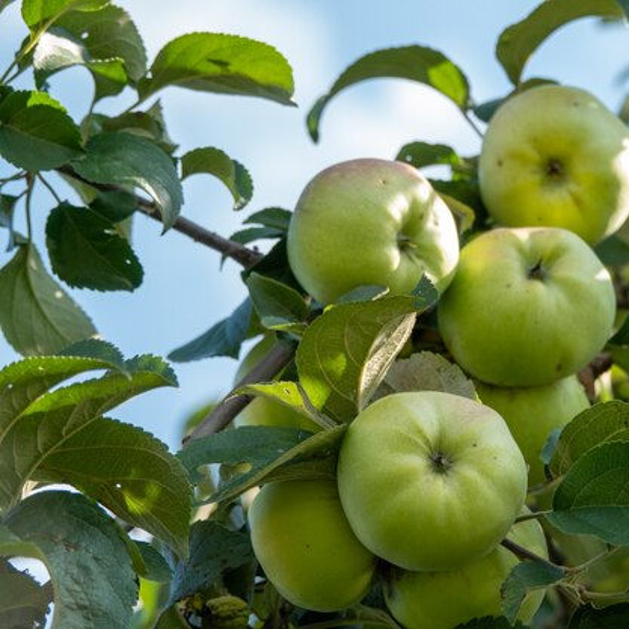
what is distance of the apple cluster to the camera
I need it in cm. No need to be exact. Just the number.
83
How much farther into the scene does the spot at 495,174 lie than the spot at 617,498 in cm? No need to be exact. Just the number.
19
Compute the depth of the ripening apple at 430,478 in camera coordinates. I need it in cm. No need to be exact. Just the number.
71
